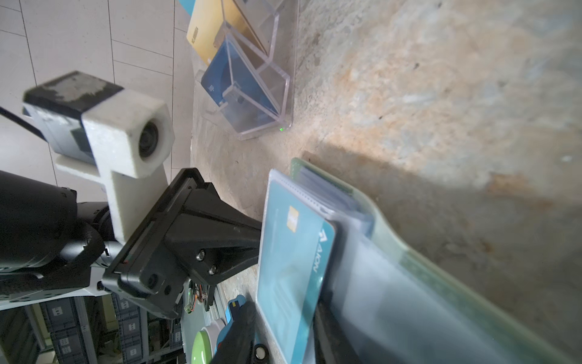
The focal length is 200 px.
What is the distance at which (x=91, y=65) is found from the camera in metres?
0.454

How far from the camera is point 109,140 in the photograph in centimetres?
8.7

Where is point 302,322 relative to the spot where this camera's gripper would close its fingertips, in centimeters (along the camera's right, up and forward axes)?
(1.2, -0.6, 0.3)

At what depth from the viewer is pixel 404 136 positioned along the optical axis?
0.084 meters

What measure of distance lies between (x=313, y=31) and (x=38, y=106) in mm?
143

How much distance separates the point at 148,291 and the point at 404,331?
13.3cm

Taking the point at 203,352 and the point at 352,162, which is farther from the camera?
the point at 203,352

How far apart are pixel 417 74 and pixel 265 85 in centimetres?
9.2

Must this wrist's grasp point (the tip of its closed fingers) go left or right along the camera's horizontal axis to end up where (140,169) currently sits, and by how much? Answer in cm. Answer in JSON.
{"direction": "left", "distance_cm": 6.8}

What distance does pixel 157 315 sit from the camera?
0.490ft

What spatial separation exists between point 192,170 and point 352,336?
163mm

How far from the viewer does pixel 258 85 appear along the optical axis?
138mm

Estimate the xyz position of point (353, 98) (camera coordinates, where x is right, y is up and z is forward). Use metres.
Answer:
(0.038, 0.047, 0.106)

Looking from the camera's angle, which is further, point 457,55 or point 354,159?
point 354,159

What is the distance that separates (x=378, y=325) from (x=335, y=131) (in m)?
0.089

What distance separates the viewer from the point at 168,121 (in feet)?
0.363

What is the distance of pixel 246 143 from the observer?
22.9cm

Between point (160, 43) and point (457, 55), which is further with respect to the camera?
point (160, 43)

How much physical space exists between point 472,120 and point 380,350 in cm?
8.0

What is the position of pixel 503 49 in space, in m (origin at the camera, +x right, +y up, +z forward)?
(0.066, 0.041, 0.061)

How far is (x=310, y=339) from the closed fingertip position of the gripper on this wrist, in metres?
0.020

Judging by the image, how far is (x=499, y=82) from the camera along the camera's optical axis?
0.062 metres

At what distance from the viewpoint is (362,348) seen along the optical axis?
7.8 cm

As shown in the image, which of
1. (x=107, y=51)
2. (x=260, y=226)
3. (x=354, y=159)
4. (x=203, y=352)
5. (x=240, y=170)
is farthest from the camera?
(x=107, y=51)

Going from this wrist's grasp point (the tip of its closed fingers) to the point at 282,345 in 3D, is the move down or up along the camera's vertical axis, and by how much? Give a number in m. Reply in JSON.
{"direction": "down", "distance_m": 0.027}

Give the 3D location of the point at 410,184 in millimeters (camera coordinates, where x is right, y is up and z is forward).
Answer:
(53, 4, 83)

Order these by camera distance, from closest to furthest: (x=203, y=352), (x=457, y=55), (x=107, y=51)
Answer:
(x=457, y=55) → (x=203, y=352) → (x=107, y=51)
